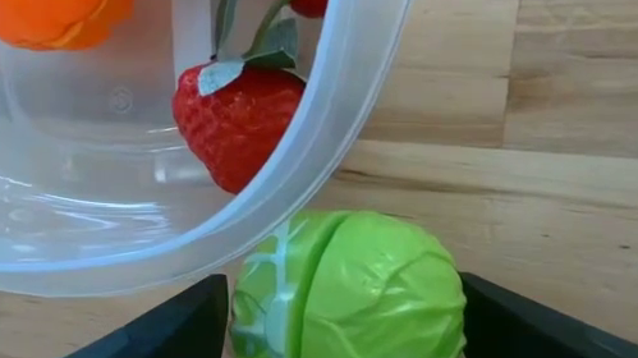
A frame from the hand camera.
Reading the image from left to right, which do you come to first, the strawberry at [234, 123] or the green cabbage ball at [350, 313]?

The strawberry

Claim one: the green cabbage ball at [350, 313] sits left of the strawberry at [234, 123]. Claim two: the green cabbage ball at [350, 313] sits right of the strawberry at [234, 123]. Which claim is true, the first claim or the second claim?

The second claim

